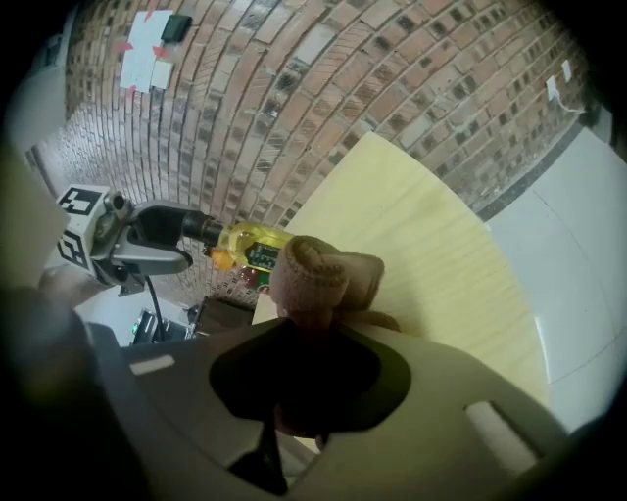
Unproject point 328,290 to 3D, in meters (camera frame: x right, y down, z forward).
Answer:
(0.008, 0.025, 0.078)

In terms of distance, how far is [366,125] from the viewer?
1.121 feet

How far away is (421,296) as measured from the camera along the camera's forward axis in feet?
0.34

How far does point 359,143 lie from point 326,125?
10.6cm

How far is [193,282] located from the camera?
1465 mm

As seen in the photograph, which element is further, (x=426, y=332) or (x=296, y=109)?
(x=296, y=109)

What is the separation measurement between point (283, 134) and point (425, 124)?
1.414 ft

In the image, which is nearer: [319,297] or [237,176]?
[319,297]

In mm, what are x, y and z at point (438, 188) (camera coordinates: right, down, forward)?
(132, -60, 124)

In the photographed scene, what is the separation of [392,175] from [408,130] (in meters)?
0.31

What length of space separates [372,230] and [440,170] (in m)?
0.49

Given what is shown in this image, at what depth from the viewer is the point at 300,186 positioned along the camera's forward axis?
0.51 m

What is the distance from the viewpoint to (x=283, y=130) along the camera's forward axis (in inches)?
14.54

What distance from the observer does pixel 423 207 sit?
0.440 feet

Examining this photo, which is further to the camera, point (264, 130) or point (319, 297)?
point (264, 130)

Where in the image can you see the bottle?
[249,247]

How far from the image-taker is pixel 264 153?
1.394 feet

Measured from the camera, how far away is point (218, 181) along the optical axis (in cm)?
50.4
